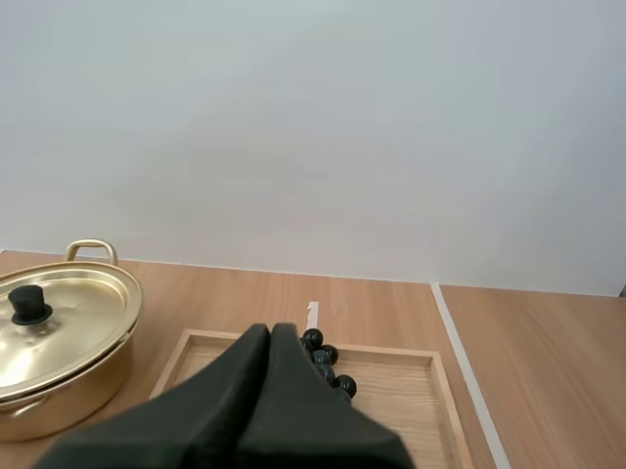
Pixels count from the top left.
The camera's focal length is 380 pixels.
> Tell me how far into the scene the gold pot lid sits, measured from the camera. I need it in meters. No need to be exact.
0.32 meters
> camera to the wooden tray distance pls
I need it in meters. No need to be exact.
0.36 meters
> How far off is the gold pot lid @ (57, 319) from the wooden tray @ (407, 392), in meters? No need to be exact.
0.32 meters
